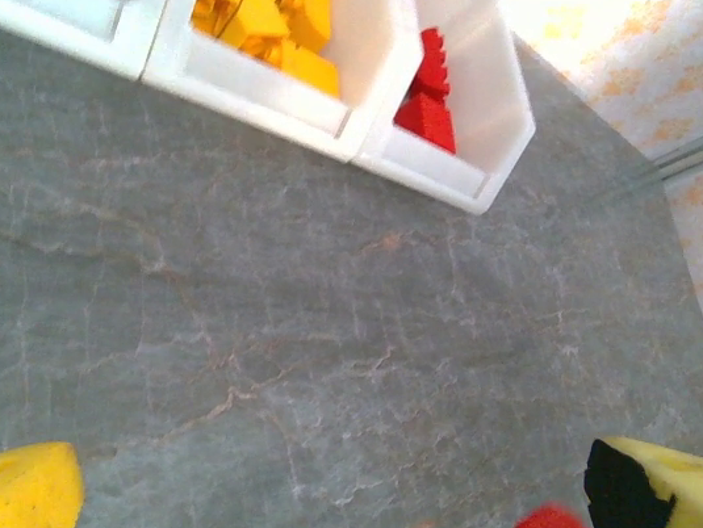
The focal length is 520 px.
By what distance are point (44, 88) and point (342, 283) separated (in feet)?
0.575

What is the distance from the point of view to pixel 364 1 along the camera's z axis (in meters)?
0.302

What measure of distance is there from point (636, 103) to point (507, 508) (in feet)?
2.072

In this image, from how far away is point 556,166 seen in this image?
0.557 metres

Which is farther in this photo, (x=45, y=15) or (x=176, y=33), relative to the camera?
(x=176, y=33)

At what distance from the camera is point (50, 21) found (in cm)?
19.8

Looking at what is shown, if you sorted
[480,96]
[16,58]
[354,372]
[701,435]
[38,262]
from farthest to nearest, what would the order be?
[701,435] → [480,96] → [354,372] → [16,58] → [38,262]

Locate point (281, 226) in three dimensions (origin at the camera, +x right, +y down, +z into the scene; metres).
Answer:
(-0.038, -0.020, 0.283)

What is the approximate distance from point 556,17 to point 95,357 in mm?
629

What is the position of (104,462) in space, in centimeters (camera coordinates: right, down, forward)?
(-9.2, 7.5, 18.6)

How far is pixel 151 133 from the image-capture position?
25.0 cm

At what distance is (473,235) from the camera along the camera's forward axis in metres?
0.405

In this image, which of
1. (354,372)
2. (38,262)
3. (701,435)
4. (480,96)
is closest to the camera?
(38,262)

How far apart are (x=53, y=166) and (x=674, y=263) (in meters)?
0.734

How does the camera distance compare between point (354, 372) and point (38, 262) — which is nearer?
point (38, 262)

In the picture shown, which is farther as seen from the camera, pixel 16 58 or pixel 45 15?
pixel 16 58

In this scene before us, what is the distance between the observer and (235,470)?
21.8 cm

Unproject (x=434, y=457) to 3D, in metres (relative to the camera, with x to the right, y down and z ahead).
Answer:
(0.047, 0.111, 0.296)

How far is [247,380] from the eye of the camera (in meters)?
0.237

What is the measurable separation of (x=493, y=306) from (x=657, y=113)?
1.796 feet

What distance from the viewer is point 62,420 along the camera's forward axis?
18.2cm

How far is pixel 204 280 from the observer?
0.240 m

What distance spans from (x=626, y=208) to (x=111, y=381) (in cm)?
63.6
